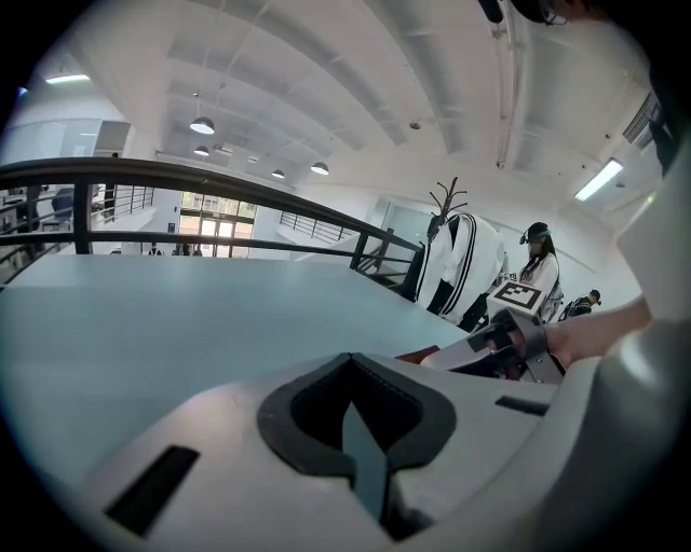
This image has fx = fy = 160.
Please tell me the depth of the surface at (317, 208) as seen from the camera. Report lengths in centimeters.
About 77.0 cm

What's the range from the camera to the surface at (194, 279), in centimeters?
About 29.4 cm

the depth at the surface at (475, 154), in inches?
About 106.3 in

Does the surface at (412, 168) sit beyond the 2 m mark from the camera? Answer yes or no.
Yes

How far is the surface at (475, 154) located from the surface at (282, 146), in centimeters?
About 563.8 cm

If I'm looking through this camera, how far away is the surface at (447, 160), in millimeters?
About 3115 mm

